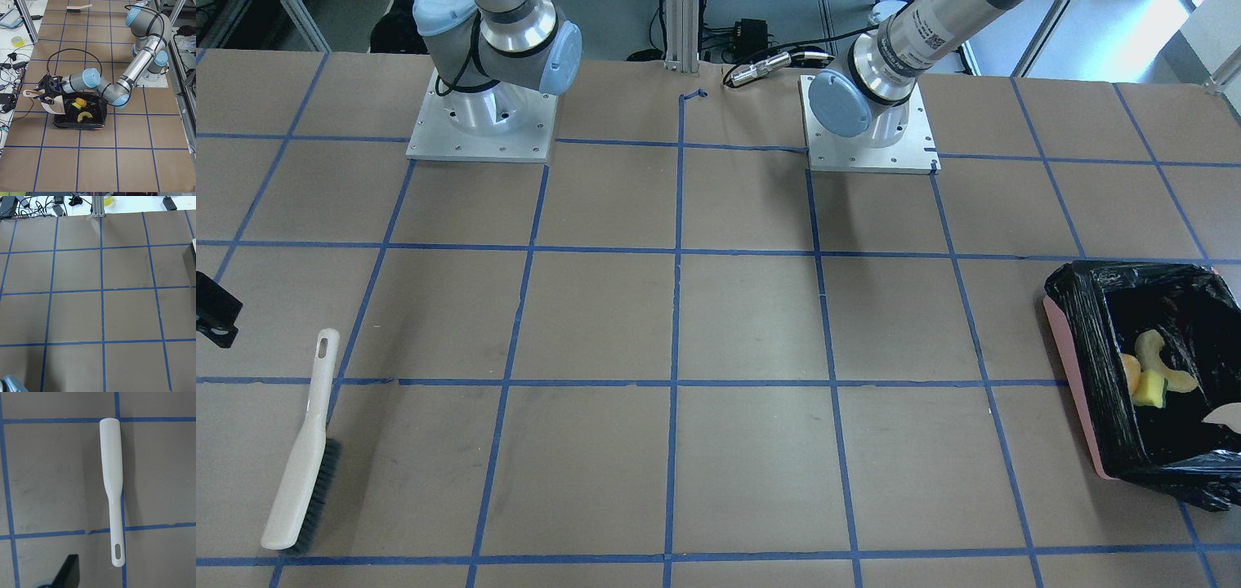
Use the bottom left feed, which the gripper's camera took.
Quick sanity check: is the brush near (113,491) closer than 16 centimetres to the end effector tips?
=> No
